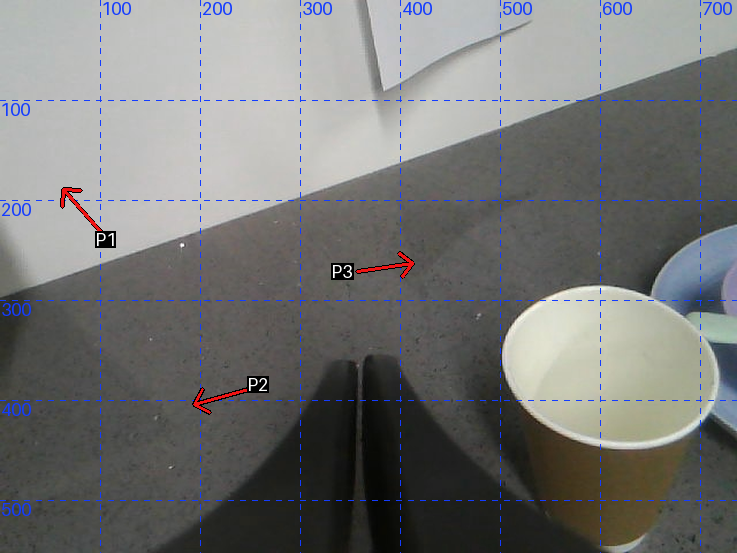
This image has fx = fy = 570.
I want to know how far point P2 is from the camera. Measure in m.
0.439 meters
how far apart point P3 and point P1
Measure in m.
0.363 meters
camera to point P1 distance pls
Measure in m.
0.584 meters
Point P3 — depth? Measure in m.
0.512 meters
